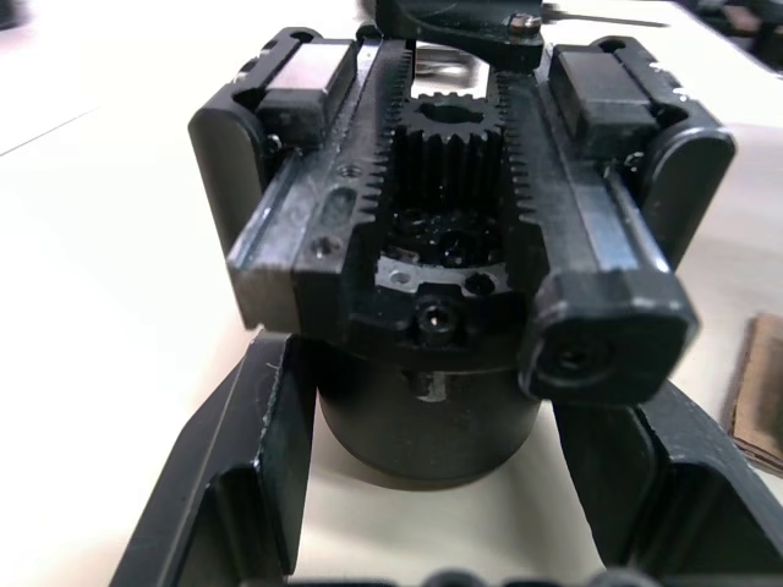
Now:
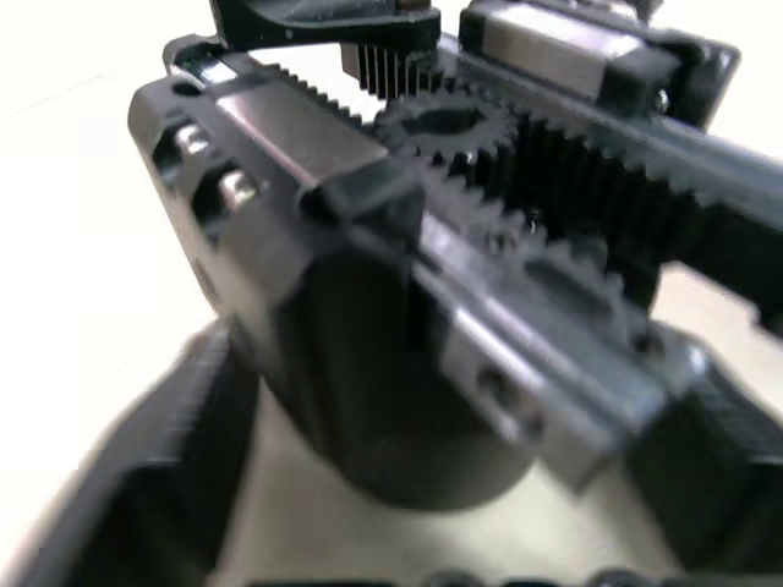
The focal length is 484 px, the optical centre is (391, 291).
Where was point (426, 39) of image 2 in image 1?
moved
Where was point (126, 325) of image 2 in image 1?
[122, 355]
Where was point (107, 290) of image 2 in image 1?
[87, 332]
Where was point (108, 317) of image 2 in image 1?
[99, 352]
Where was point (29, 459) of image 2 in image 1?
[72, 477]
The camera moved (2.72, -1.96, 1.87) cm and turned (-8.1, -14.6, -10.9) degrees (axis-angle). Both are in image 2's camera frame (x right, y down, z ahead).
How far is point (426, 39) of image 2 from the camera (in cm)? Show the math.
In image 1: it moved, so can't triangulate
Depth by eye ~ 7.6 cm
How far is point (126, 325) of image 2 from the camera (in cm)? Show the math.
In image 1: (122, 355)
Lens distortion: small
With the camera's turn undone = (122, 355) rotated by (8.1, 14.6, 10.9) degrees = (266, 248)
Disparity in x = 266 - 126 = 140 px
Pixels from centre = 266 - 391 = -125 px
Depth = (focal length * move right - pixels from centre * move ahead) / disparity = (484 * 2.72 - (-125) * 1.87) / 140 = (1316.48 - (-233.75)) / 140 = 1550.23 / 140 = 11.1 cm
